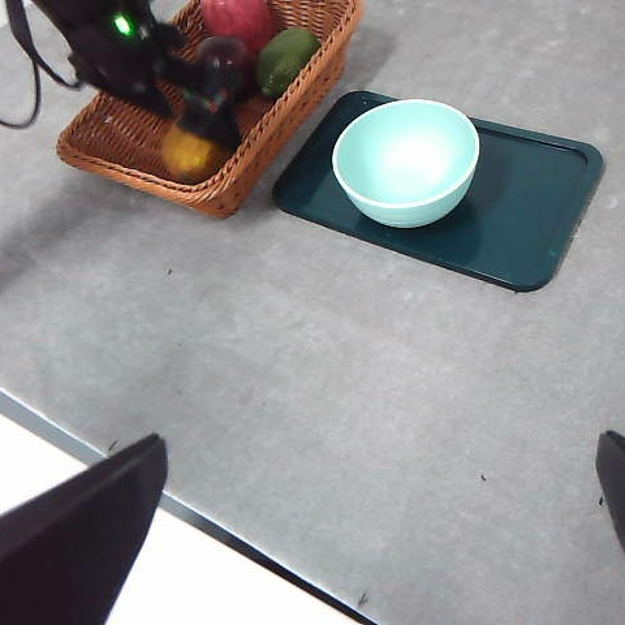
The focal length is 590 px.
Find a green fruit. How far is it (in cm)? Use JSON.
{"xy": [291, 48], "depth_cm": 56.4}
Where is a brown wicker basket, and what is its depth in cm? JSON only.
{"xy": [112, 139], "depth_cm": 57.6}
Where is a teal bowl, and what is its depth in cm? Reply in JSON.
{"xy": [406, 155], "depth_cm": 52.5}
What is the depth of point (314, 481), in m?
0.406
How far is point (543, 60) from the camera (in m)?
0.595
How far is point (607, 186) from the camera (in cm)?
50.2
